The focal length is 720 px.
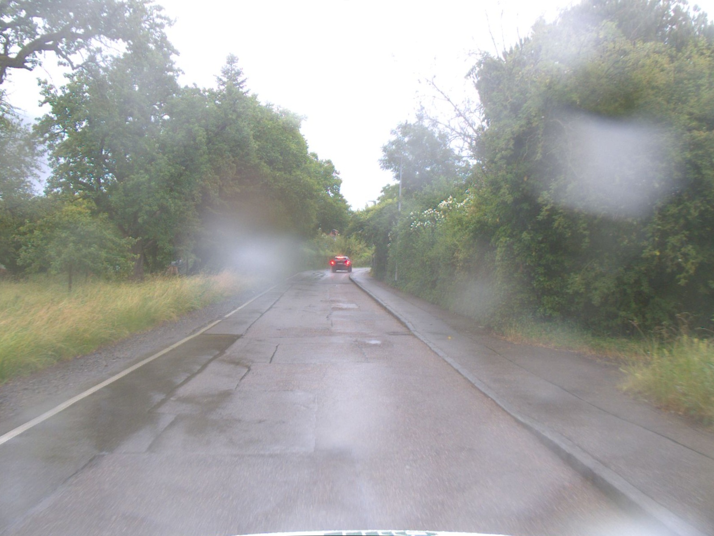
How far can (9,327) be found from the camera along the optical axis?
11326 millimetres

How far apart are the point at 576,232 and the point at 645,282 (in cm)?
206

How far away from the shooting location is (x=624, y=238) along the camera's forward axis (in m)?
13.7

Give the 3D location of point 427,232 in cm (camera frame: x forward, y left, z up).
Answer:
(2589, -253, 120)

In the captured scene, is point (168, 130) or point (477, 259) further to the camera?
point (168, 130)

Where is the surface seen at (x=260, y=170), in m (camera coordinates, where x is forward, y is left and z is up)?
(39.38, 5.28, 5.11)

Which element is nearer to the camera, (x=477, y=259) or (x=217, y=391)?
(x=217, y=391)

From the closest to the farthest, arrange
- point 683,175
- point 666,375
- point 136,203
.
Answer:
1. point 666,375
2. point 683,175
3. point 136,203

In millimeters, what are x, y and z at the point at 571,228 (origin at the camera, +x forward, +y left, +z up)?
(13614, -4028, 712)

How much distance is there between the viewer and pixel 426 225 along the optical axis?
26390 millimetres

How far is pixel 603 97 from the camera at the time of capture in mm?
12518

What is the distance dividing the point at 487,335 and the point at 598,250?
2832mm

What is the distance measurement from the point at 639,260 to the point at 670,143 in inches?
84.2

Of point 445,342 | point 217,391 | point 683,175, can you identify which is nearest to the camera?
point 217,391

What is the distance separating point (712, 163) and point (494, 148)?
3.84 metres

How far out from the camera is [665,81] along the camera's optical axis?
515 inches

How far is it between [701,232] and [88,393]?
10.2 metres

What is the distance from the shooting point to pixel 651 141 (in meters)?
11.4

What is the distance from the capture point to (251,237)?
39.7m

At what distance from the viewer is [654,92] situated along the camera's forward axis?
46.1ft

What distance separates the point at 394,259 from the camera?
3709 cm

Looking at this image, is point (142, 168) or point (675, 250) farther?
point (142, 168)

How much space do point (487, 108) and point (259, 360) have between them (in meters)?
6.97
